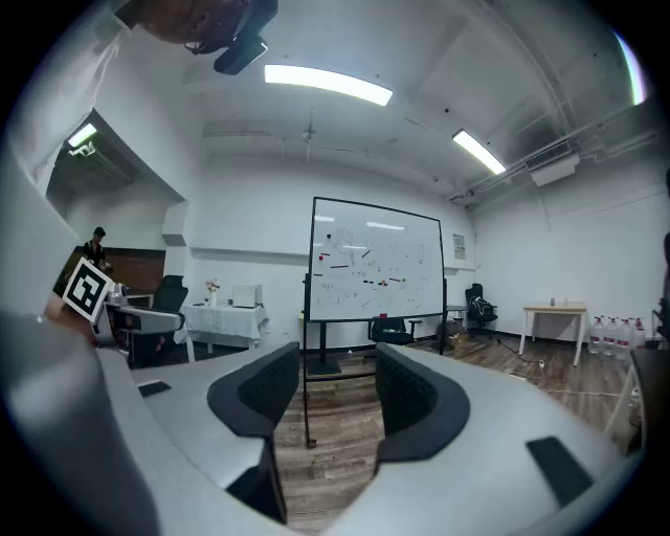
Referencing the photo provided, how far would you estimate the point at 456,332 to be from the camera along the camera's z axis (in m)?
2.684

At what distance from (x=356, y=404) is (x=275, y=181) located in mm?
3175

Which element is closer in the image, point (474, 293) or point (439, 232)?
point (439, 232)

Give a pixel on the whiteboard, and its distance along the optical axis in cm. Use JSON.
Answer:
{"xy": [376, 261], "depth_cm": 123.3}

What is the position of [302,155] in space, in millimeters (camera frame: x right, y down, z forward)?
(-576, -1931, 2387)

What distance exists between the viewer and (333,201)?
1214 mm

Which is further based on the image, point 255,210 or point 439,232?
point 255,210

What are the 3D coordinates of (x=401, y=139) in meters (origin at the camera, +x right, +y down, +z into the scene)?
(1.106, -2.125, 2.115)

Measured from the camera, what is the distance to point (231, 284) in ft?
6.900

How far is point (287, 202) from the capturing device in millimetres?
2359

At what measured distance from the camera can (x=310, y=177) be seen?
8.169 feet

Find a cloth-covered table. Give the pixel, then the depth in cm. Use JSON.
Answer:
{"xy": [225, 319], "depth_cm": 150.4}

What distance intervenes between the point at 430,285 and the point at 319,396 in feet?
5.093

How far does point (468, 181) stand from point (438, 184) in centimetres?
86.9

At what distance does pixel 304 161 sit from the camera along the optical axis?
98.13 inches

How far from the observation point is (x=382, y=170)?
2.712m

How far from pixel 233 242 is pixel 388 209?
7.034ft

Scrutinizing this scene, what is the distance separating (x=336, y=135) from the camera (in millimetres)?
2157

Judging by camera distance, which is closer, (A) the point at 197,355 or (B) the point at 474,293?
(A) the point at 197,355
